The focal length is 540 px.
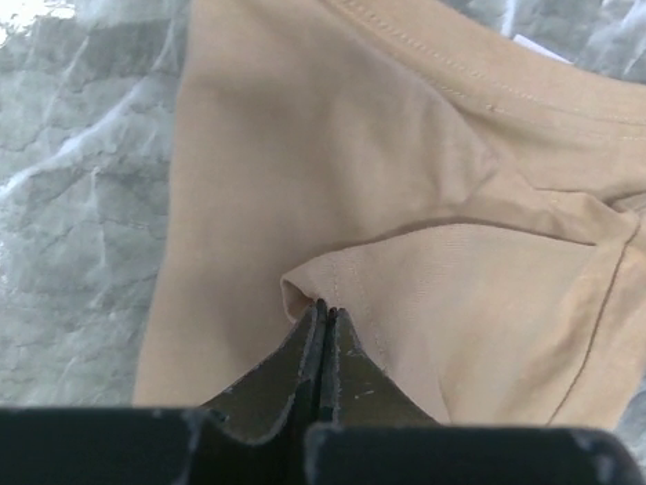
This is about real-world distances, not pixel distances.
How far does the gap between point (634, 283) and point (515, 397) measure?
0.222ft

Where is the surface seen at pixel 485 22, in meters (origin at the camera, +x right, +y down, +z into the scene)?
(0.055, -0.074, 0.180)

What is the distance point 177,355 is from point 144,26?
0.095 metres

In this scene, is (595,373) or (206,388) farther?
(595,373)

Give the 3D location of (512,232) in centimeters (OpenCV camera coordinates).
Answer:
(6.9, -0.3, 19.3)

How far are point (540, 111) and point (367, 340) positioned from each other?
0.102 meters

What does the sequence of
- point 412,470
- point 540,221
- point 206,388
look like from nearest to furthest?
point 412,470, point 206,388, point 540,221

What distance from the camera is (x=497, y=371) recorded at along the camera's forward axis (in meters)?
0.213

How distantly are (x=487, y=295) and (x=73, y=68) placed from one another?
15.2 centimetres

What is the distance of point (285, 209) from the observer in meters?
0.166

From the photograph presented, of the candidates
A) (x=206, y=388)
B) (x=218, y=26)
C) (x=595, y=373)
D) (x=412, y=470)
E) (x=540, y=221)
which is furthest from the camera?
(x=595, y=373)

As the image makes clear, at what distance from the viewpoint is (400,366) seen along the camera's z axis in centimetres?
19.5

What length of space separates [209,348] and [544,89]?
14.7 cm

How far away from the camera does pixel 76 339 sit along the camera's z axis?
16.4 centimetres

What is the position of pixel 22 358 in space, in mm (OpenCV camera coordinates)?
(-87, 34, 160)

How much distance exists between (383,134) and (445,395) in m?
0.107

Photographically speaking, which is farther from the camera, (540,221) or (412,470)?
(540,221)

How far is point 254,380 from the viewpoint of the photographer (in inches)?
3.64

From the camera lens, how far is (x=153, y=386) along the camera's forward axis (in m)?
0.170

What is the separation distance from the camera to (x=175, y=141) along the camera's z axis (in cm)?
14.8

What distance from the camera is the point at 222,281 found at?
0.166 meters

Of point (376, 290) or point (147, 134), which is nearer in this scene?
point (147, 134)

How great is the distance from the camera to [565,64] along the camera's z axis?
0.630 feet
